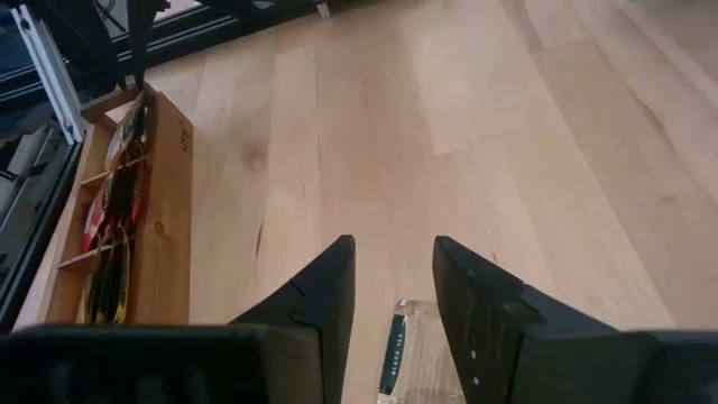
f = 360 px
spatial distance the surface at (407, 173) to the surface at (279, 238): 10.9 centimetres
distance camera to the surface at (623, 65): 27.1 centimetres
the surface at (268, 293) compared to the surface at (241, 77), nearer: the surface at (268, 293)
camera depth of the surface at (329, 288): 7.4 centimetres
